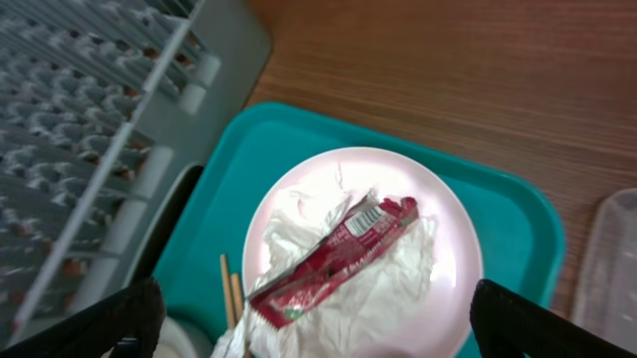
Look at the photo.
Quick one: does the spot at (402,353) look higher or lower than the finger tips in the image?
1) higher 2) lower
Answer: 2)
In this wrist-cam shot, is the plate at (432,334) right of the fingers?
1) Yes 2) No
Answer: 1)
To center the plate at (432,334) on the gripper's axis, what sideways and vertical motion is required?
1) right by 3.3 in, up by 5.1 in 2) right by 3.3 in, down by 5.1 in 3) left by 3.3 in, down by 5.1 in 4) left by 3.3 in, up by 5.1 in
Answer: 2)
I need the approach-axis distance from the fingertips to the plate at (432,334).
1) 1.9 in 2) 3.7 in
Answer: 2)
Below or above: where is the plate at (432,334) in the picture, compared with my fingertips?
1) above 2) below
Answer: 2)
